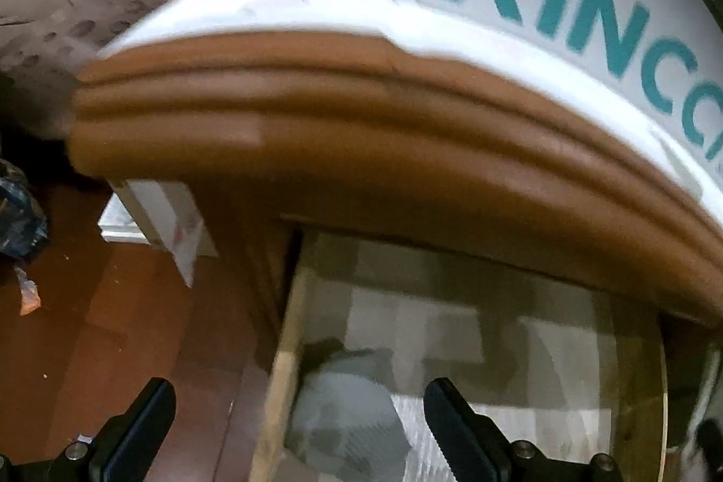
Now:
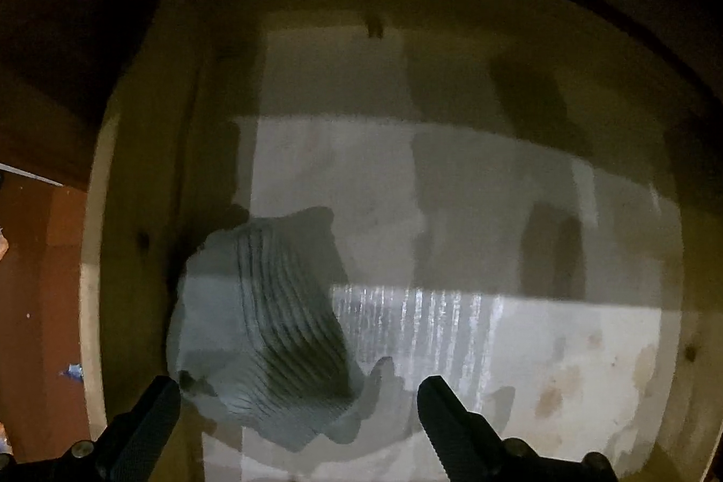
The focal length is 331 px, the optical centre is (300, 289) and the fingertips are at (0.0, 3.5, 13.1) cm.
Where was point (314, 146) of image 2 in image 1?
[385, 312]
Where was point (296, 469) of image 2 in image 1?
out of view
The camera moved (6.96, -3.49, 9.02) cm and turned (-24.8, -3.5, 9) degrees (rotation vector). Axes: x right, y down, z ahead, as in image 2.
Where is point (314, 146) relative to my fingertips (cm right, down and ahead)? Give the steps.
In image 1: (385, 312)
Lens distortion: small
Without the rotation = (385, 312) rotated by (24.8, 3.5, -9) degrees = (405, 145)
Disparity in x = 405 - 314 = 91 px
Pixels from centre = 405 - 300 = 105 px
Depth = (focal length × move right - pixels from centre × move ahead) / disparity = (331 × 6.96 - 105 × 9.02) / 91 = (2303.76 - 947.1) / 91 = 1356.66 / 91 = 14.9 cm
Right of the camera ≈ 0.7 cm
Down from the camera ≈ -6.8 cm
Offset = (right, down, depth) - fingertips = (0.7, -6.8, 14.9) - (0.0, 3.5, 13.1) = (0.7, -10.3, 1.8) cm
Between the fingers? no
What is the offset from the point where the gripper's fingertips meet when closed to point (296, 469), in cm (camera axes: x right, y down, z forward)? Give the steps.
In image 1: out of view, so can't triangulate
Estimated depth ≈ 14.7 cm
Right of the camera ≈ -0.2 cm
Down from the camera ≈ 8.9 cm
Offset = (right, down, depth) - fingertips = (-0.2, 8.9, 14.7) - (0.0, 3.5, 13.1) = (-0.2, 5.4, 1.6) cm
Between the fingers? no
